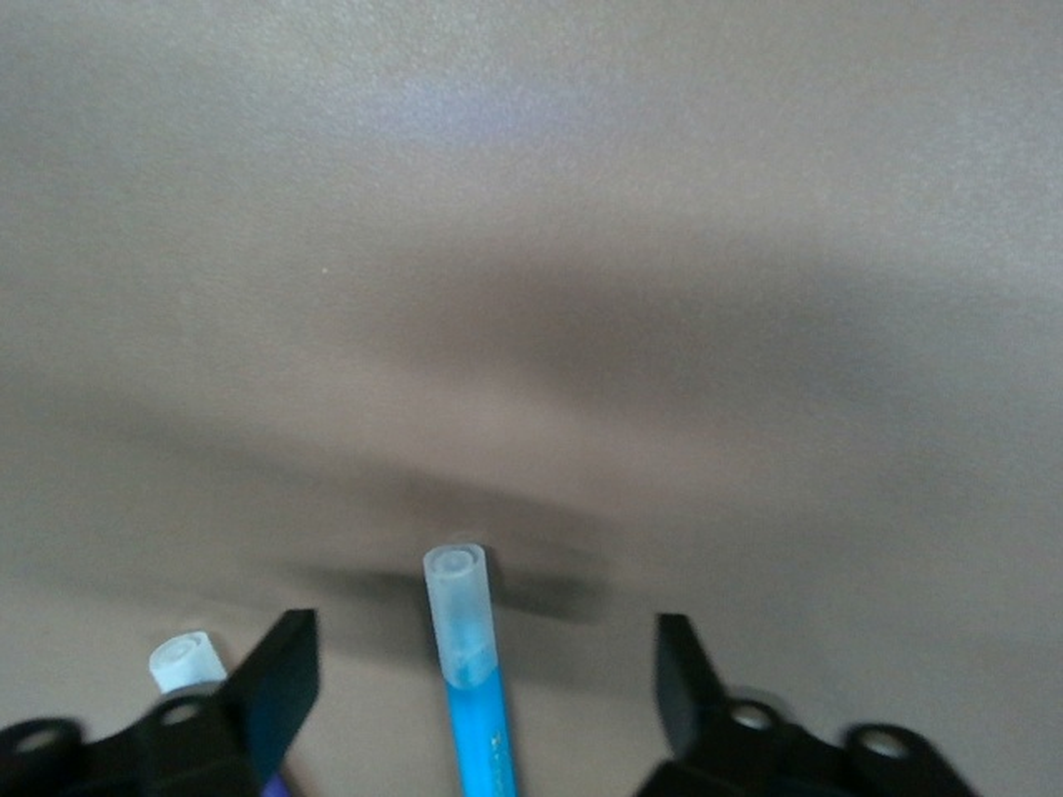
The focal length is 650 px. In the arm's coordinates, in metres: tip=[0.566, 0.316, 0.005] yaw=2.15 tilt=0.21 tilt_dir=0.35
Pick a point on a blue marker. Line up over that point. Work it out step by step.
Blue marker: pixel (470, 674)
Going straight down, the gripper lands at: (494, 628)
Offset right in the picture: about -0.006 m
Offset up in the picture: about -0.013 m
Picture right, in the arm's axes = (cos(yaw), sin(yaw)) = (cos(2.15), sin(2.15)) = (-0.547, 0.837)
Picture up, in the arm's axes = (-sin(yaw), cos(yaw)) = (-0.837, -0.547)
Move = offset right * picture right + offset up * picture up = -0.006 * (-0.547, 0.837) + (-0.013) * (-0.837, -0.547) = (0.014, 0.002) m
Target = tip + move = (0.566, 0.316) + (0.014, 0.002) = (0.580, 0.318) m
Length of the move = sqrt(0.014^2 + 0.002^2) = 0.014 m
Lined up before moving (within 0.02 m)? 0.014 < 0.02, so yes
